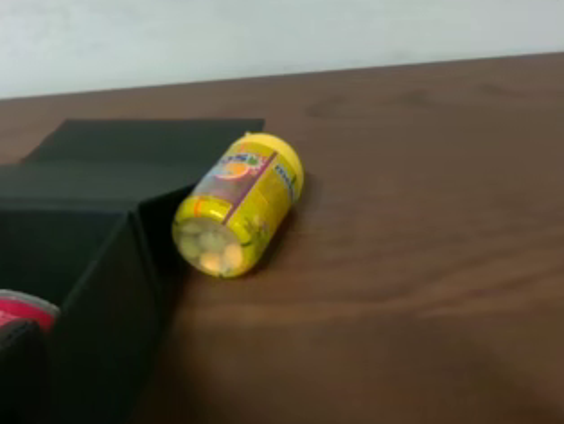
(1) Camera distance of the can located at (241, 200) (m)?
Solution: approximately 0.342 metres
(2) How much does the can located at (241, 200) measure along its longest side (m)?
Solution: approximately 0.098 metres
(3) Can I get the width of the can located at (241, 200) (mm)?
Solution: approximately 53 millimetres
